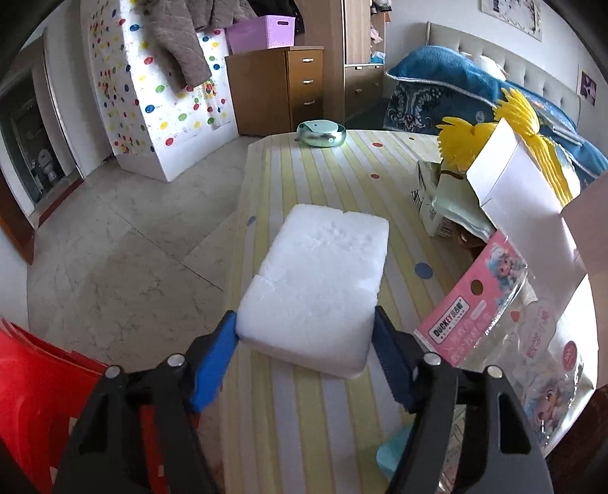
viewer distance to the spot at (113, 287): 683 mm.
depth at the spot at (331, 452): 87 mm.
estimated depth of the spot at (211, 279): 694 mm.
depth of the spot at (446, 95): 382 mm.
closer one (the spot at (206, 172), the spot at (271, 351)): The spot at (271, 351).
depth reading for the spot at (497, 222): 114 mm.
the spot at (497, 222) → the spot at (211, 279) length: 719 mm.
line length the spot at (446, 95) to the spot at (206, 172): 1146 mm.
